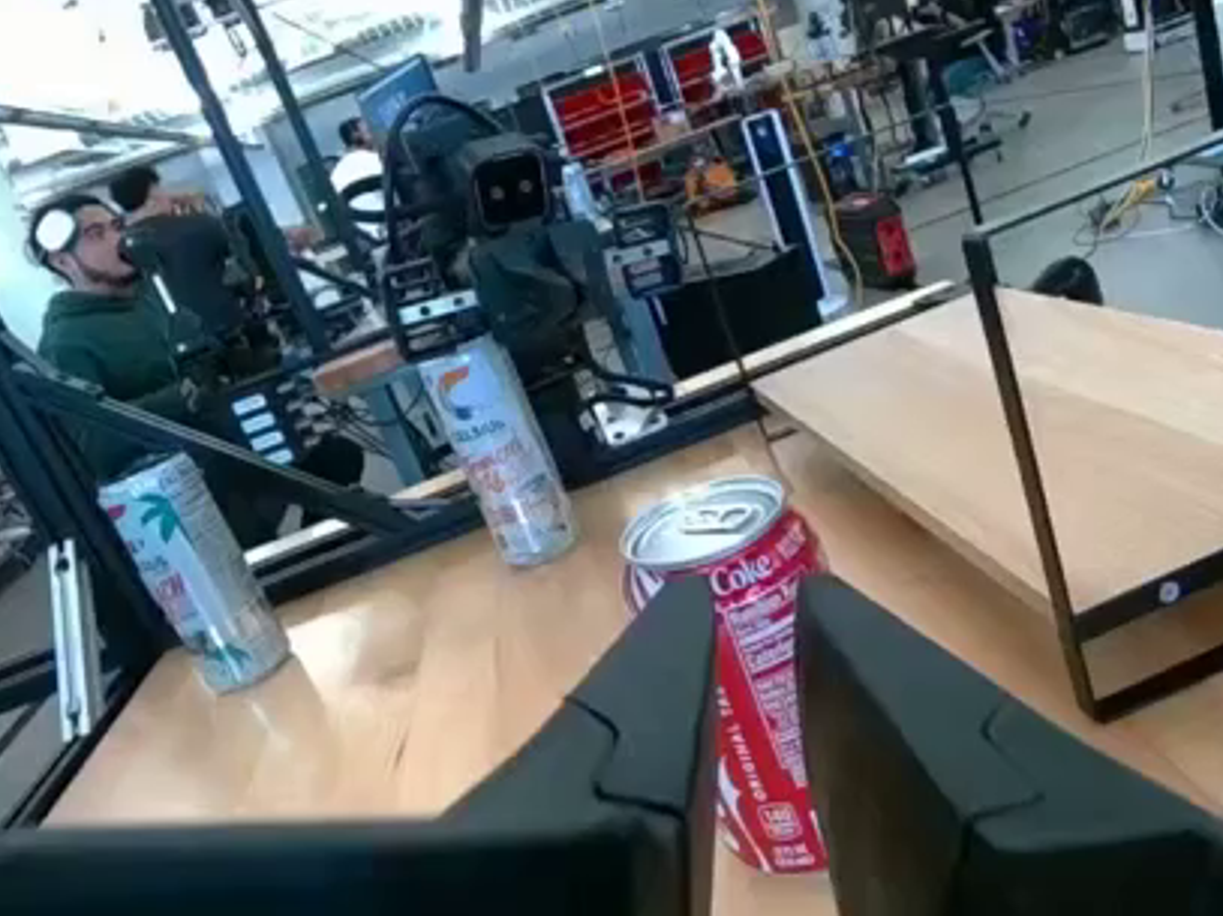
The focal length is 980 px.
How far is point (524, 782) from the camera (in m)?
0.06
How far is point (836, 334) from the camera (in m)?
0.88
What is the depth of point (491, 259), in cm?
56.5
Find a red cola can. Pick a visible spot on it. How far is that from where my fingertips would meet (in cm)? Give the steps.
Where the fingertips would meet: pixel (755, 622), depth ≈ 10.9 cm
Red cola can: pixel (725, 533), depth ≈ 29.2 cm
Ahead = object depth − fingertip depth = 29.2 − 10.9 = 18.3 cm
Right of the fingertips ≈ 0.9 cm
Down from the fingertips ≈ 0.4 cm
Distance = √(ahead² + right² + down²) = √(18.3² + 0.9² + 0.4²) = 18.3 cm
